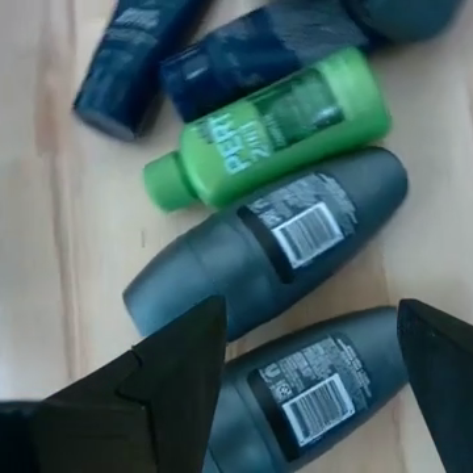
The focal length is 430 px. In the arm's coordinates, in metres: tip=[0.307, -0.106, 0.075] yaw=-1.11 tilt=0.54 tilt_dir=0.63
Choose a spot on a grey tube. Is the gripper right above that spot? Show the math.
Grey tube: pixel (309, 393)
Where the gripper would land: (316, 316)
Error right in the picture ~ -0.003 m
Error up in the picture ~ -0.025 m
Picture right, in the arm's axes = (cos(yaw), sin(yaw)) = (cos(-1.11), sin(-1.11)) = (0.445, -0.896)
Picture up, in the arm's axes = (-sin(yaw), cos(yaw)) = (0.896, 0.445)
Move = error right * picture right + error up * picture up = -0.003 * (0.445, -0.896) + (-0.025) * (0.896, 0.445) = (-0.024, -0.008) m
New position = tip + move = (0.307, -0.106) + (-0.024, -0.008) = (0.283, -0.114) m
Distance to move = sqrt((-0.024)**2 + (-0.008)**2) = 0.025 m
Lined up (within 0.02 m)? 0.025 >= 0.02, so no
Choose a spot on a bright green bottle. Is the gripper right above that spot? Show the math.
Bright green bottle: pixel (271, 125)
Where the gripper would land: (316, 316)
Error right in the picture ~ -0.015 m
Error up in the picture ~ 0.069 m
Picture right, in the arm's axes = (cos(yaw), sin(yaw)) = (cos(-1.11), sin(-1.11)) = (0.445, -0.896)
Picture up, in the arm's axes = (-sin(yaw), cos(yaw)) = (0.896, 0.445)
Move = error right * picture right + error up * picture up = -0.015 * (0.445, -0.896) + 0.069 * (0.896, 0.445) = (0.055, 0.044) m
New position = tip + move = (0.307, -0.106) + (0.055, 0.044) = (0.362, -0.062) m
Distance to move = sqrt(0.055**2 + 0.044**2) = 0.070 m
Lined up (within 0.02 m)? 0.070 >= 0.02, so no
